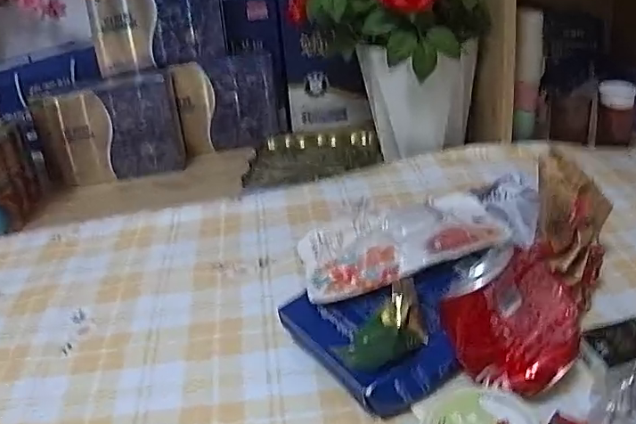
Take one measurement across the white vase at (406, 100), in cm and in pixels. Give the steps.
Real span ≈ 14.4 cm
Edges: (369, 103), (471, 97)
Span in pixels = √((471 − 369)² + (103 − 97)²) = 102 px
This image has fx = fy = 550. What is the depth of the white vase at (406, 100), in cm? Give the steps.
Depth = focal length × real span / span in pixels = 550 × 14.4 / 102 = 77.6 cm
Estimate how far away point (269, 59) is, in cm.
83.2
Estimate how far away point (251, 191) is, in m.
0.751
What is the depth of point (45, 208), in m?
0.801
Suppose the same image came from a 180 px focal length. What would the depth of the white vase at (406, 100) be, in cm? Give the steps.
Depth = focal length × real span / span in pixels = 180 × 14.4 / 102 = 25.4 cm
